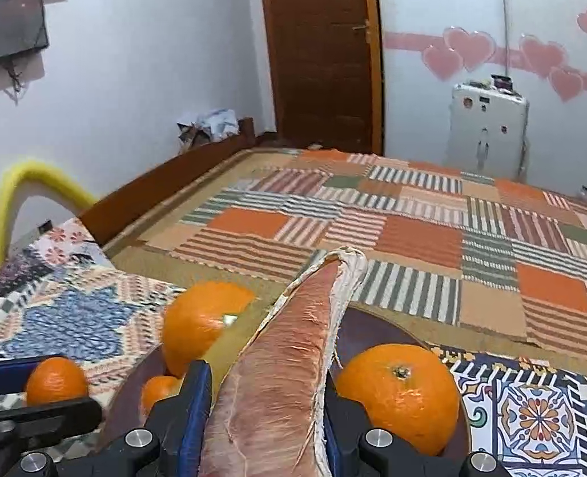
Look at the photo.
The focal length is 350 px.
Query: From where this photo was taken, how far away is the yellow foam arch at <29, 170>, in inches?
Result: Roughly 40.5 inches
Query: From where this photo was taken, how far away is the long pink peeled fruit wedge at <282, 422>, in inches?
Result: Roughly 3.1 inches
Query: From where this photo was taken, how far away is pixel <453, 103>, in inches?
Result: Roughly 56.5 inches
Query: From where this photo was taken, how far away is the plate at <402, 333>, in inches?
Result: Roughly 8.3 inches
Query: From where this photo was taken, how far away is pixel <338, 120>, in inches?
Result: Roughly 103.2 inches
